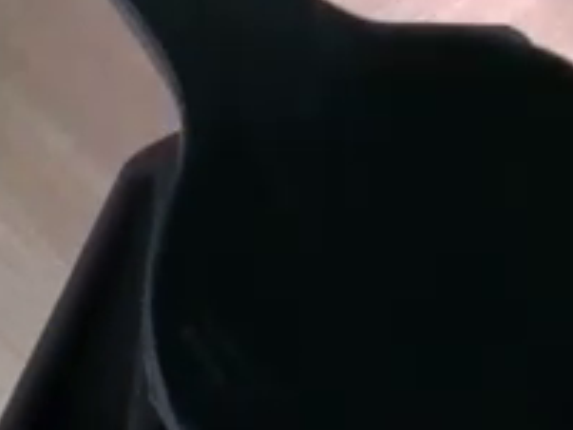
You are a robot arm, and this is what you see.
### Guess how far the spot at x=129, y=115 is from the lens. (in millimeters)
487 mm.

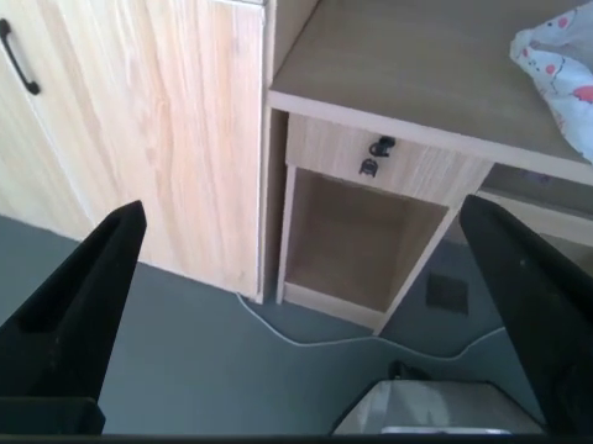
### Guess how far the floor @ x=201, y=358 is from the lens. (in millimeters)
1006 mm.

